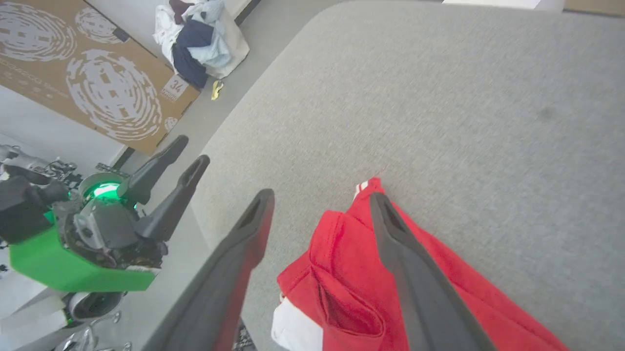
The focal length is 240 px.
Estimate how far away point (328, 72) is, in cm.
37.6
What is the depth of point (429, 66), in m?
0.282
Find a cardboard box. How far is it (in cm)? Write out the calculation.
Location: (83, 83)
Endpoints: (65, 116), (111, 22)
Apparent size = sqrt((111 - 65)^2 + (116 - 22)^2) = 105 px
True size: about 62.2 cm
Depth = focal length * true size / apparent size = 240 * 62.2 / 105 = 142.2 cm
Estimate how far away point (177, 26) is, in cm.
131.4
